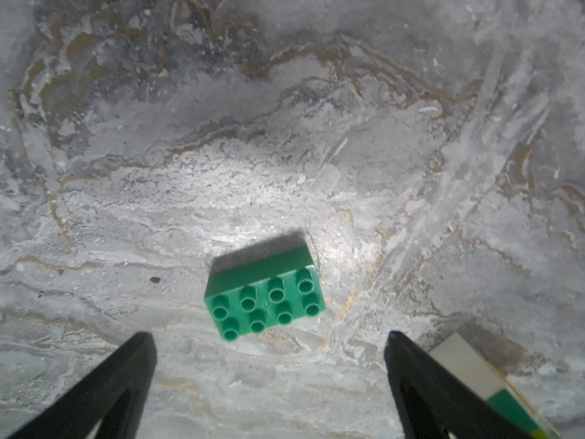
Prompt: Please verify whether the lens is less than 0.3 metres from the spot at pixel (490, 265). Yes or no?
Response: yes

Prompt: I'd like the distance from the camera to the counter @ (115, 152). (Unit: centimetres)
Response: about 11 centimetres

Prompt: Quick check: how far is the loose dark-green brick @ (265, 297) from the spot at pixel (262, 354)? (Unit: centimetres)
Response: about 7 centimetres

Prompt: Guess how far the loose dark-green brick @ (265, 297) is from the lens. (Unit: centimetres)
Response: about 14 centimetres

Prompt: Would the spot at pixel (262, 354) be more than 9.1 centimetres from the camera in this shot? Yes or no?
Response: yes

